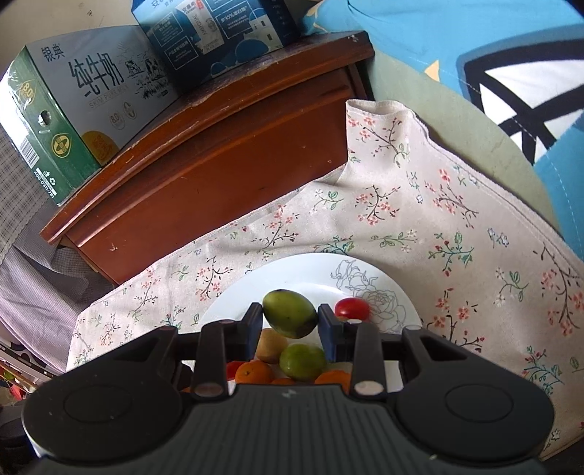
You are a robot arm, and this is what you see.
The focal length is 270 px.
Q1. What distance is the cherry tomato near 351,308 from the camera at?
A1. 192 mm.

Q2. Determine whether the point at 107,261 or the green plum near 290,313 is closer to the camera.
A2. The green plum near 290,313.

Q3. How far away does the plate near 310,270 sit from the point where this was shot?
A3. 246 mm.

